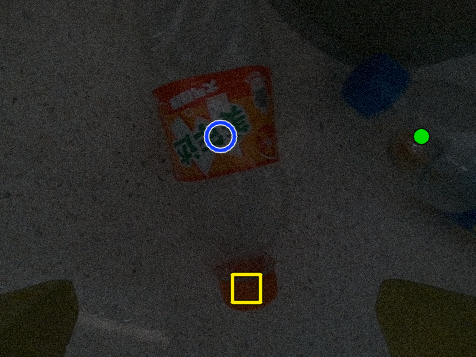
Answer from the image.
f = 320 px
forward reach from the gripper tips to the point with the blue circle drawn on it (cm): 5
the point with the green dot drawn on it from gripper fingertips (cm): 15
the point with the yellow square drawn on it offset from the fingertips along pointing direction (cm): 4
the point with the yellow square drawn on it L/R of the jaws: right
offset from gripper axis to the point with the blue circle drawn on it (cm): left 0 / up 3
